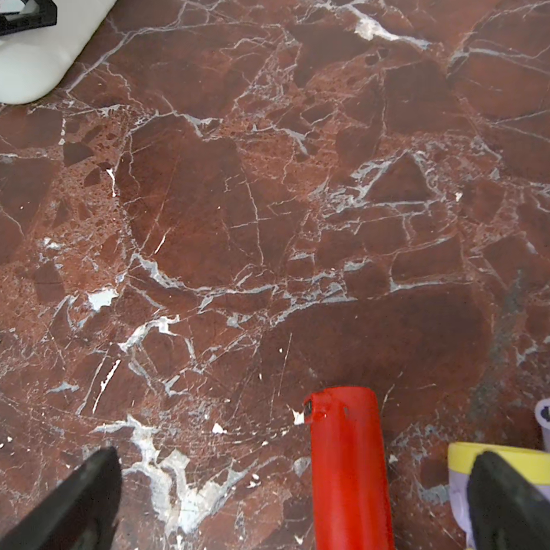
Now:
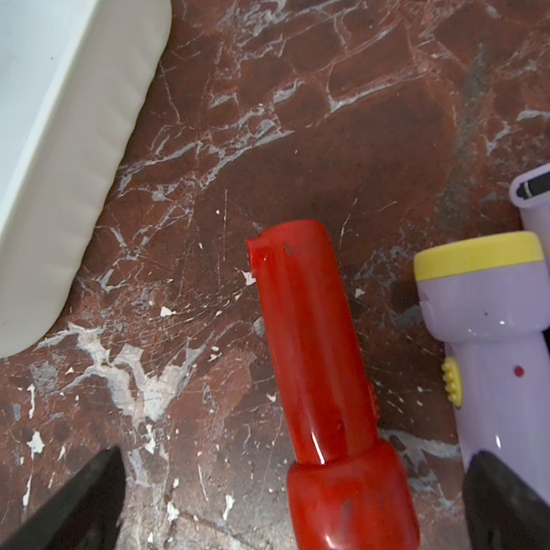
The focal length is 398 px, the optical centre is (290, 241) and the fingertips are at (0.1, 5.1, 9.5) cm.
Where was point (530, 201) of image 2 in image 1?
out of view
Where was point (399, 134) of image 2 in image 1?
[444, 326]
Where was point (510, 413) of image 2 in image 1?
out of view
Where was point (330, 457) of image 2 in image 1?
out of view
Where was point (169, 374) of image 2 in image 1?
[209, 490]
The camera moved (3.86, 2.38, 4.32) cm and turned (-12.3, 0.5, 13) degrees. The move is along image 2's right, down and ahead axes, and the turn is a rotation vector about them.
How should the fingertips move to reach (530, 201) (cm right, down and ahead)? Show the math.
Match in image 1: out of view, so can't triangulate
Depth ≈ 15.3 cm
Right of the camera ≈ 9.3 cm
Down from the camera ≈ -1.4 cm
Offset = (right, down, depth) − fingertips = (9.3, -1.4, 15.3) − (0.1, 5.1, 9.5) = (9.2, -6.5, 5.8) cm
Between the fingers? no
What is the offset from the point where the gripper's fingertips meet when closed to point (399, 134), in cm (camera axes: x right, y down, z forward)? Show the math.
Match in image 1: (444, 326)
Lens distortion: small, but non-square pixels can throw off triangulation
Depth ≈ 19.7 cm
Right of the camera ≈ 5.4 cm
Down from the camera ≈ -4.9 cm
Offset = (right, down, depth) − fingertips = (5.4, -4.9, 19.7) − (0.1, 5.1, 9.5) = (5.3, -10.0, 10.2) cm
Between the fingers? no
